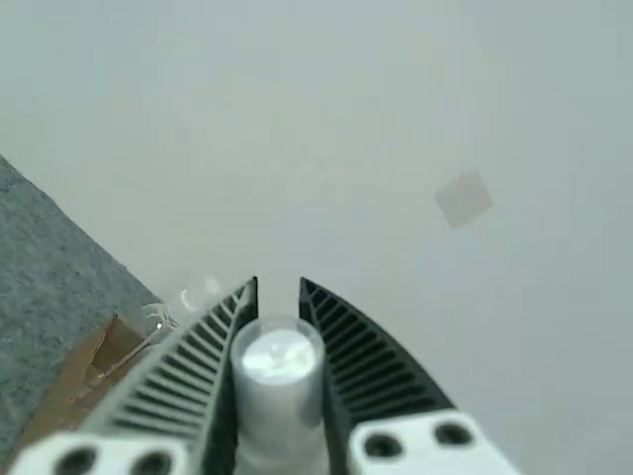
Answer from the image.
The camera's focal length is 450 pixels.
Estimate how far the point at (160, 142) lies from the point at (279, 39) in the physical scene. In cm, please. 16
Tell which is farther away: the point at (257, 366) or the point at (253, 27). point at (253, 27)
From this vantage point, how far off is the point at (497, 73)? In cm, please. 49
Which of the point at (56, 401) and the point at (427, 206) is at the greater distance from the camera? point at (427, 206)
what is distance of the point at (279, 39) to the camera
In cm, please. 45
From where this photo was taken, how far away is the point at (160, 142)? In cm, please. 47
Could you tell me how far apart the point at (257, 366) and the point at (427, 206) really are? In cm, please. 47
